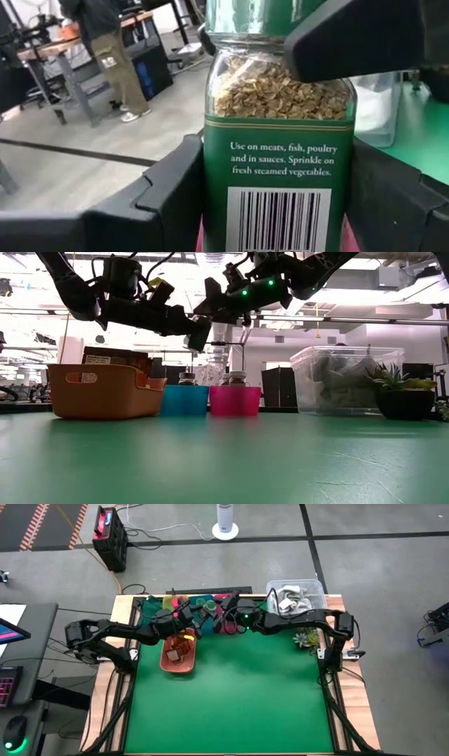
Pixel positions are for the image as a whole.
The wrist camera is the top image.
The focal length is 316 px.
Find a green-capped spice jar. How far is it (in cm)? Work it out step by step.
Position in the image: (277, 141)
Edge pixels: (204, 126), (353, 126)
Size in pixels = 353 - 204 = 149 px
Real size ≈ 4.0 cm
Distance = focal length * real size / size in pixels = 316 * 4.0 / 149 = 8.5 cm
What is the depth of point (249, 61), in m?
0.082
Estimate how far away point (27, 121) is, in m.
4.538
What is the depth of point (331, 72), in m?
0.073
